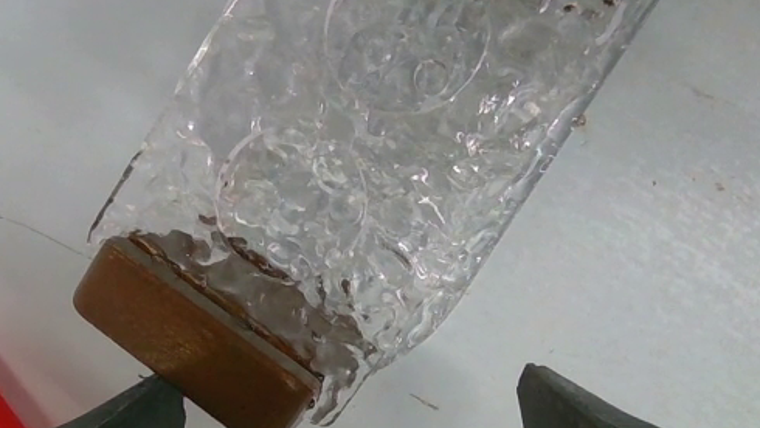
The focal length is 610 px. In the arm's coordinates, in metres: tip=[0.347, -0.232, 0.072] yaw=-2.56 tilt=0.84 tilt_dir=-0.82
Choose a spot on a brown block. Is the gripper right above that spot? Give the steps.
Brown block: pixel (145, 307)
Spot straight below the gripper: (351, 369)
Error right in the image ~ -0.042 m
Error up in the image ~ 0.017 m
Image right, in the arm's axes = (cos(yaw), sin(yaw)) = (cos(-2.56), sin(-2.56)) = (-0.836, -0.549)
Image up, in the arm's axes = (-sin(yaw), cos(yaw)) = (0.549, -0.836)
Move = error right * image right + error up * image up = -0.042 * (-0.836, -0.549) + 0.017 * (0.549, -0.836) = (0.044, 0.009) m
Goal = tip + move = (0.347, -0.232) + (0.044, 0.009) = (0.391, -0.223) m
Distance to move = sqrt(0.044**2 + 0.009**2) = 0.045 m
Lined up (within 0.02 m)? 0.045 >= 0.02, so no
